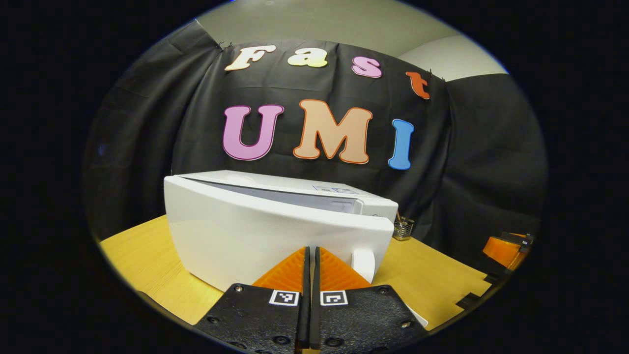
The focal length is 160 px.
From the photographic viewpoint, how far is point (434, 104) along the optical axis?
696 mm

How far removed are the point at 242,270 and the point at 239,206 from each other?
0.297 ft

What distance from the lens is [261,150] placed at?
25.58 inches

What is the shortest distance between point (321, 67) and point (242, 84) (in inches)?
17.15

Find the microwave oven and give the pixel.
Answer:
(275, 221)

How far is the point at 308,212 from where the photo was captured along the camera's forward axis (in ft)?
0.474

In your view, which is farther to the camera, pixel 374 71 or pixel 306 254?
pixel 374 71

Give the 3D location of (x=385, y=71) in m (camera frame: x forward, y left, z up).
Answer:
(0.649, -0.431, 0.736)

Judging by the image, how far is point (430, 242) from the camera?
76.5cm

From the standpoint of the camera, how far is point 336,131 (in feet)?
2.150

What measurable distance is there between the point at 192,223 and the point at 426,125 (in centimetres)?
107.9

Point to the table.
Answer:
(432,280)

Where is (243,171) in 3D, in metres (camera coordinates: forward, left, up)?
(0.660, 0.318, 0.042)

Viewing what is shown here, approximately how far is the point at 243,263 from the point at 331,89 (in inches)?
31.66

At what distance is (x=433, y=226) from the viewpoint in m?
0.761

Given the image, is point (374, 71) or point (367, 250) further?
point (374, 71)

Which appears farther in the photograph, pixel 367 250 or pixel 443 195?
pixel 443 195

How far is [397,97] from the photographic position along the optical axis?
0.662m

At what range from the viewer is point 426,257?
1.278 ft
